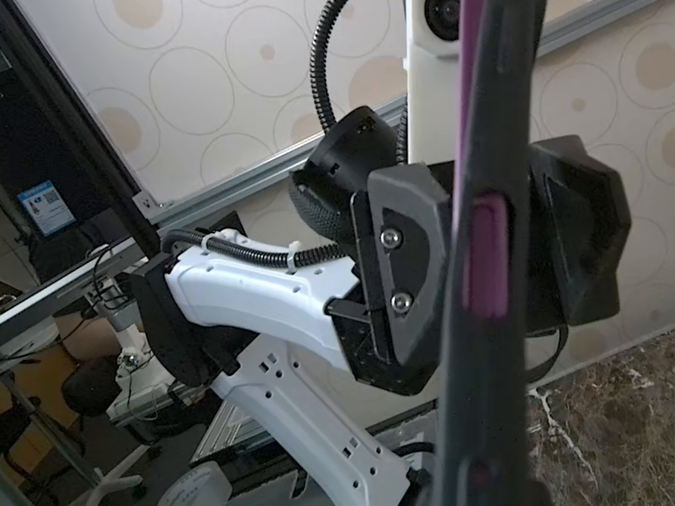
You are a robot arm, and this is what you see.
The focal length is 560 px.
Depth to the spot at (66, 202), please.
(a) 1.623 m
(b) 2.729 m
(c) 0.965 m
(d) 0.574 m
c
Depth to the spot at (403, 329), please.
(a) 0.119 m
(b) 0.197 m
b
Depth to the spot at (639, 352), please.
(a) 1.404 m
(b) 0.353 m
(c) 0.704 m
c
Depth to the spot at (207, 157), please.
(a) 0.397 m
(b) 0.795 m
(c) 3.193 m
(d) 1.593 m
b
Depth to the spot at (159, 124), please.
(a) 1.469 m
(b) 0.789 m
b
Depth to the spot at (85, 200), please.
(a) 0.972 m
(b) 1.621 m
a
